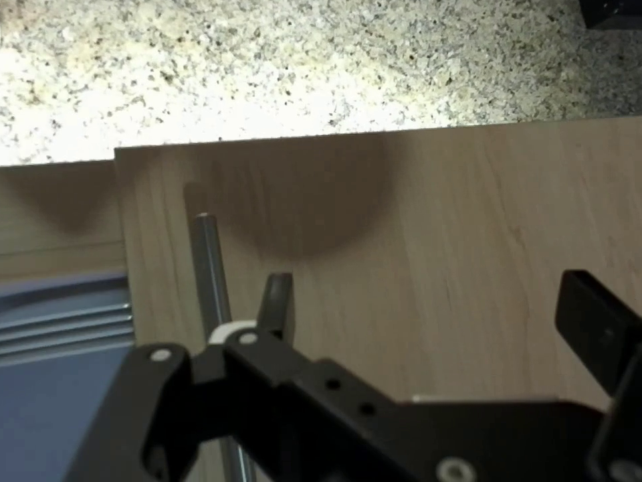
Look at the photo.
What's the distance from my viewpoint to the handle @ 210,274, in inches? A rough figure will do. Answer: 11 in.
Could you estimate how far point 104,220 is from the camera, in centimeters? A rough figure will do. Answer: 28 cm.
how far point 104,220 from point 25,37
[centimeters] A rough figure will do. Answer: 63 cm.
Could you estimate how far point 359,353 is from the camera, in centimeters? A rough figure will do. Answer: 29 cm.
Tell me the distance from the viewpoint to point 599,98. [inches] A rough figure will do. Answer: 32 in.
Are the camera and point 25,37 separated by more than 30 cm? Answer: Yep.
